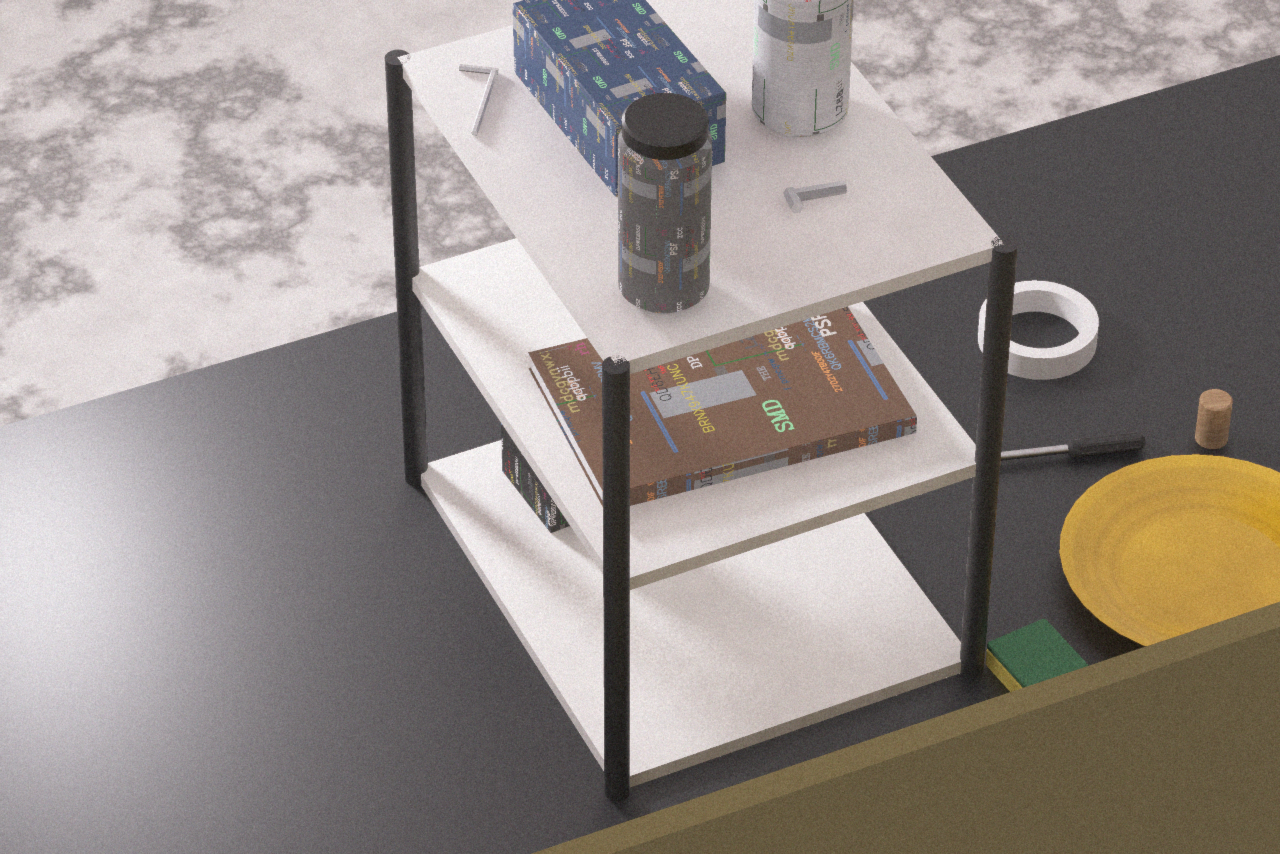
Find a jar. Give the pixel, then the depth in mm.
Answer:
(664,203), 2872 mm

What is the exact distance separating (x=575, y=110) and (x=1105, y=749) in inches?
25.92

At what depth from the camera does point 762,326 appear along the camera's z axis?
9.669 ft

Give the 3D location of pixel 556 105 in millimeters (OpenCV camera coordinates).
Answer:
(-61, -236, 3091)

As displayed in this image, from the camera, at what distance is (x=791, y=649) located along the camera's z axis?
3.29 meters

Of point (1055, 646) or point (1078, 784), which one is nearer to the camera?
point (1078, 784)

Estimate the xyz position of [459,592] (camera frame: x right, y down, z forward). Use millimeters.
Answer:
(-144, 132, 3355)

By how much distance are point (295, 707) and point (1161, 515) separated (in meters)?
0.72

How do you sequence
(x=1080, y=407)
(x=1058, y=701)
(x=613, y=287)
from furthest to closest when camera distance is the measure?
(x=1080, y=407), (x=613, y=287), (x=1058, y=701)

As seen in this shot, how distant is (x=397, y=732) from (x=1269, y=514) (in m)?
0.73

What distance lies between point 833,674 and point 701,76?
511 mm

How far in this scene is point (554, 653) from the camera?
129.41 inches

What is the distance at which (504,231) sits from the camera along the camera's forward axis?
201.30 inches

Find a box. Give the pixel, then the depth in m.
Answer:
(606, 71), 3.046 m

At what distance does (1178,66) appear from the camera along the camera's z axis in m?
5.36

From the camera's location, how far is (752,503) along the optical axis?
3109 millimetres

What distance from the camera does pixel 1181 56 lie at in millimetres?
5375

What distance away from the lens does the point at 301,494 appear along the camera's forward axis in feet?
11.29
